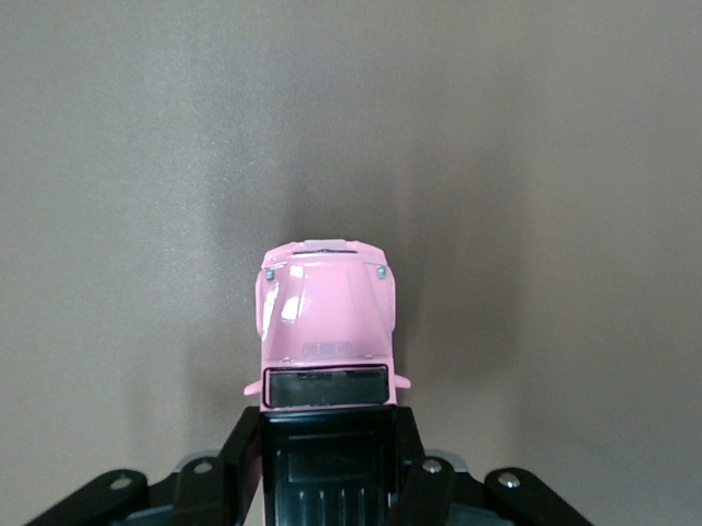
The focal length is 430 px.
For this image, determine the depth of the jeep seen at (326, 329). 138 millimetres
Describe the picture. A black gripper holds a pink toy car with a dark windshield over a plain greyish surface.
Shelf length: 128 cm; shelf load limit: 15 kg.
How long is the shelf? The shelf is 128 cm long.
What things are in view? A pink toy car, a black gripper and a plain grey surface are in view.
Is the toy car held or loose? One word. Held
